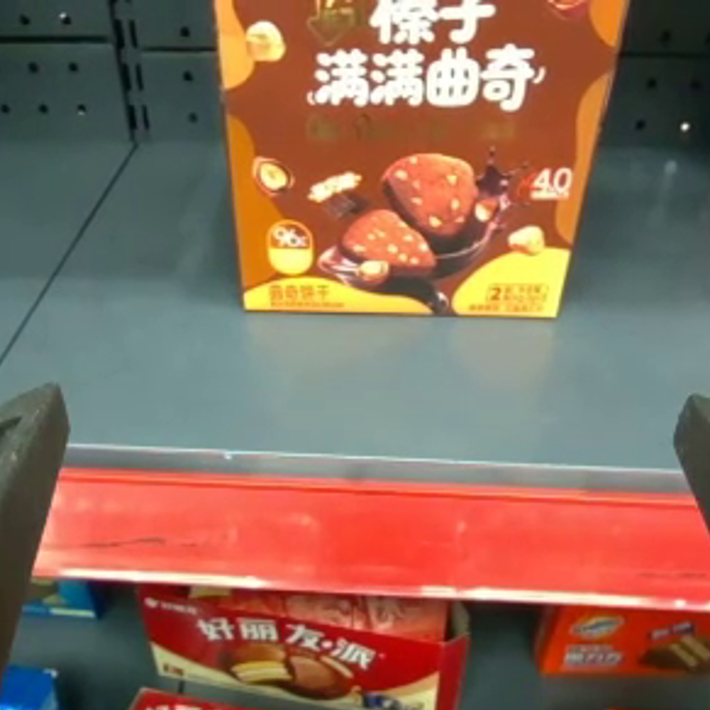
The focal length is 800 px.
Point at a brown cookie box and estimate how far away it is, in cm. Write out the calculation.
Location: (425, 147)
Opposite edges: (230, 159), (591, 159)
Size in pixels = 591 - 230 = 361 px
Actual size ≈ 13.6 cm
Depth = focal length · actual size / size in pixels = 800 · 13.6 / 361 = 30.1 cm
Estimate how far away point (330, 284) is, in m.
0.340
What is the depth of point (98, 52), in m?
0.497
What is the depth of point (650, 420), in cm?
29.2
